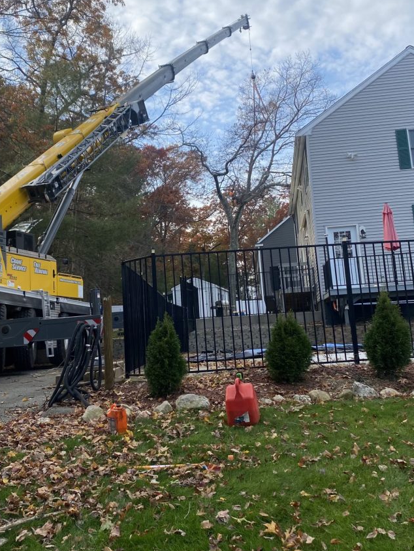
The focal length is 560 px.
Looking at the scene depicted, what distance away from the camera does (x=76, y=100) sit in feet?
65.2

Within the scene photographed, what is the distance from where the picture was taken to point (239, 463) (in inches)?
178

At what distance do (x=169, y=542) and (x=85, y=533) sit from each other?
1.93ft

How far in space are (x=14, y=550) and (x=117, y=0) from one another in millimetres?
25645

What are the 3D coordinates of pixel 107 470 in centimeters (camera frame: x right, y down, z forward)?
(-80, 155, 460)

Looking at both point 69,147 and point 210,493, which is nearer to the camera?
point 210,493

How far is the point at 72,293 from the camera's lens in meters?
14.0

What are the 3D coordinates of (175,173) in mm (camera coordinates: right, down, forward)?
(-1967, -6457, 35226)

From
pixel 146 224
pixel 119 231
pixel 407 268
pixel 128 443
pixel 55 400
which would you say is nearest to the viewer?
pixel 128 443

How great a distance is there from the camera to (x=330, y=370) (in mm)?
7916

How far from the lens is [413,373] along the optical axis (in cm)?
773

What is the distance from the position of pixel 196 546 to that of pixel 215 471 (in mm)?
1146

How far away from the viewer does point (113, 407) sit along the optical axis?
579 centimetres

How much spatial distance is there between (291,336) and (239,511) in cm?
379

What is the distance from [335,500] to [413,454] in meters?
1.13

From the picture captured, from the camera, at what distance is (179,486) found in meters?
4.18

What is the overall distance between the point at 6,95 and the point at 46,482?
7.93 m

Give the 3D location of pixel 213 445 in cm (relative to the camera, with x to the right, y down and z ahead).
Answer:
(5, 148, 506)

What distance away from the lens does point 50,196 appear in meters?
12.8

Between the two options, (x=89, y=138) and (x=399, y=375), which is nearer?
(x=399, y=375)

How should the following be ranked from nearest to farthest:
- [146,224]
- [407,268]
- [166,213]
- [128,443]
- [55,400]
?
[128,443], [55,400], [407,268], [146,224], [166,213]

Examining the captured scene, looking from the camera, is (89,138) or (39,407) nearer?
(39,407)

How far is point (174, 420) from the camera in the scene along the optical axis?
19.5 ft
